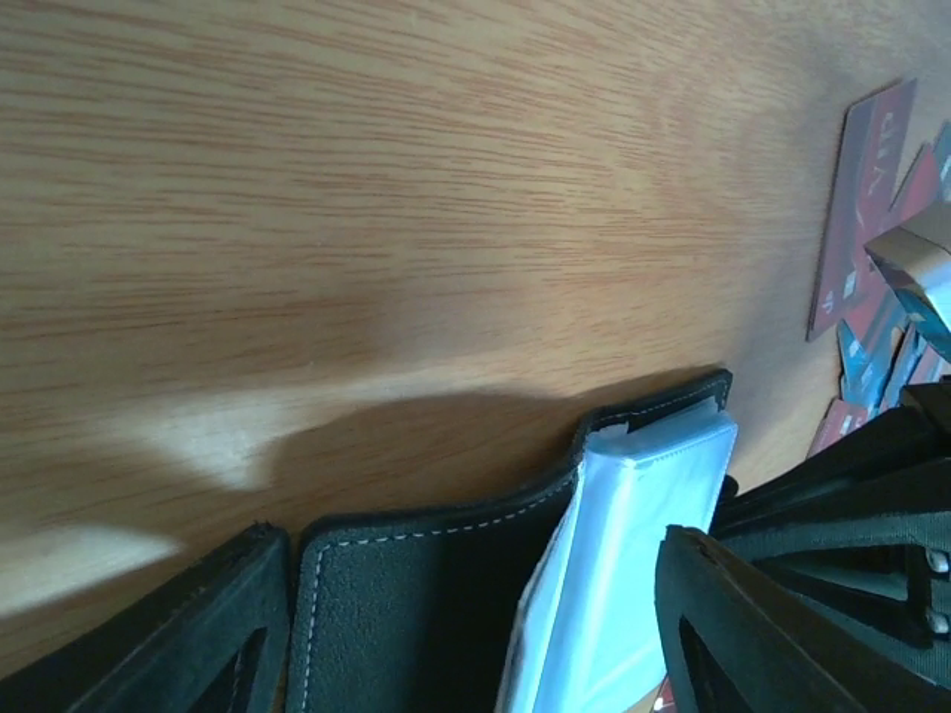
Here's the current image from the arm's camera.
* **lateral correction for the red VIP card at pixel (877, 122):** right
* **TCP vertical move in camera frame for the red VIP card at pixel (877, 122):** up
